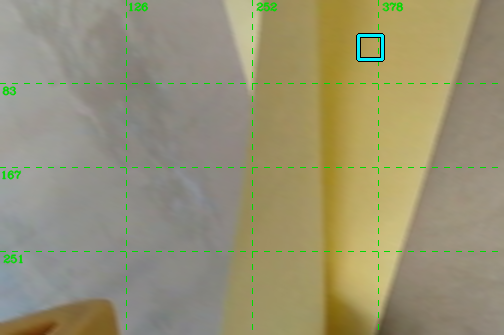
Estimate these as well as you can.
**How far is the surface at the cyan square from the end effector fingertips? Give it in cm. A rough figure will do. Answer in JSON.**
{"value_cm": 5}

